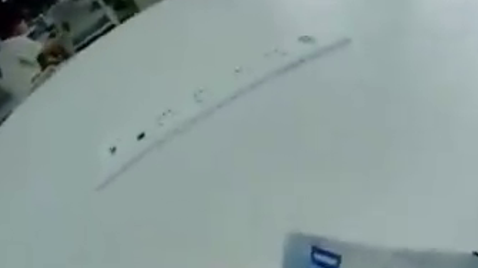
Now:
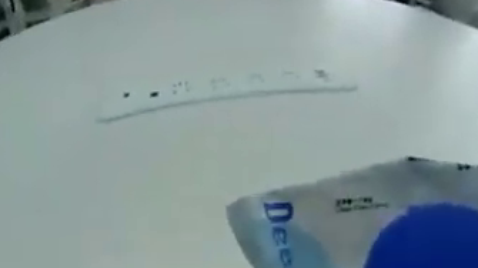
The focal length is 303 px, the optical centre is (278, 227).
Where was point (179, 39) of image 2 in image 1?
[144, 68]
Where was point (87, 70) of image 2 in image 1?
[69, 140]
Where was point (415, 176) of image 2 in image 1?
moved
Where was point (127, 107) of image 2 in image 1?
[121, 160]
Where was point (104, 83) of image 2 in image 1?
[90, 145]
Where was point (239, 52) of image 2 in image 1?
[209, 54]
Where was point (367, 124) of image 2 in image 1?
[375, 73]
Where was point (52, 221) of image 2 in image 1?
out of view
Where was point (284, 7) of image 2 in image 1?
out of view
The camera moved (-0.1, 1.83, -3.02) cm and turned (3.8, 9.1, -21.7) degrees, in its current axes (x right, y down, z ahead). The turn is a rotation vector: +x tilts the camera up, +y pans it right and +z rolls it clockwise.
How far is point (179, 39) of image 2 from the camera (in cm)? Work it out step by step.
Match in image 1: (144, 68)
Lens distortion: too large to triangulate
Estimated depth ≈ 37.4 cm
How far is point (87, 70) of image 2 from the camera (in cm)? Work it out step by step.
Match in image 1: (69, 140)
Lens distortion: too large to triangulate
Estimated depth ≈ 31.4 cm
